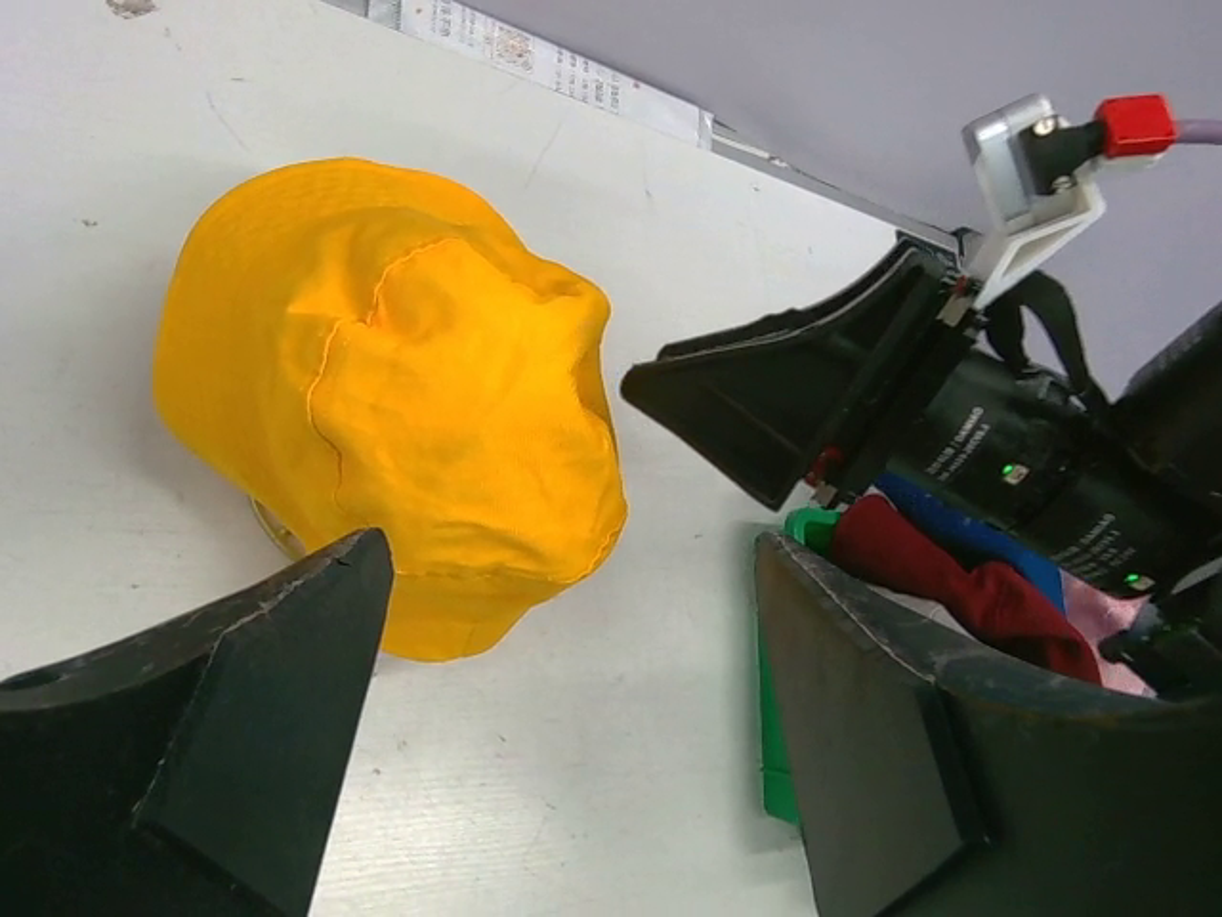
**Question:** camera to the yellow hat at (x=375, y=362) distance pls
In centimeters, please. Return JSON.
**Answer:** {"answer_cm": 25.4}

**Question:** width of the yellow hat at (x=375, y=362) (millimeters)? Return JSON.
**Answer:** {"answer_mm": 151}

